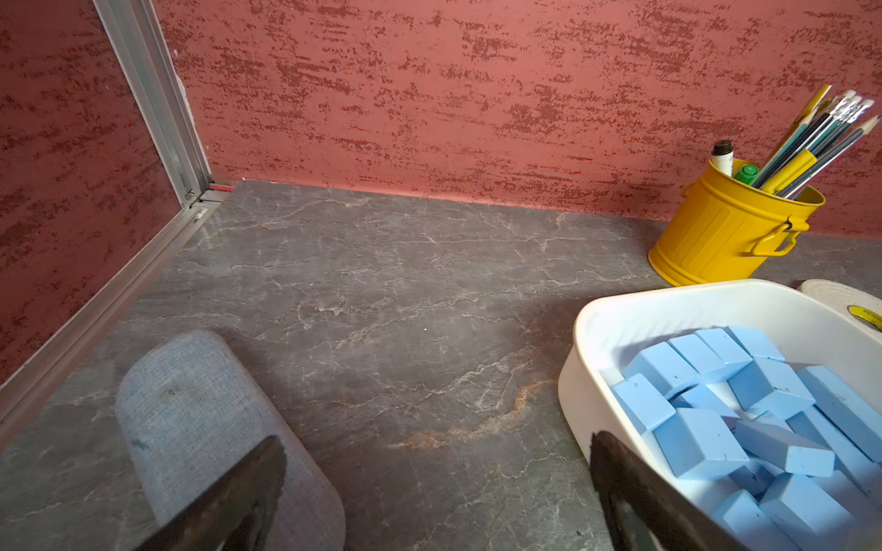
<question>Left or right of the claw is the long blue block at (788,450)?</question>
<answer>right</answer>
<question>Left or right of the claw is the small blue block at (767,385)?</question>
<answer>right</answer>
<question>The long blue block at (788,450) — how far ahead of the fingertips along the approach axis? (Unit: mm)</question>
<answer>54</answer>
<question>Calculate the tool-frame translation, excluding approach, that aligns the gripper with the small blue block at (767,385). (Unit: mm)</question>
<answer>right by 246 / down by 86</answer>
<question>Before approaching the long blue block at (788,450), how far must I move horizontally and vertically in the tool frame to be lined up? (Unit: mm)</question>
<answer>right by 204 / down by 80</answer>
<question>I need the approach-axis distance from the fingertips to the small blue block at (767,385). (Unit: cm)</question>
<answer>10.7</answer>
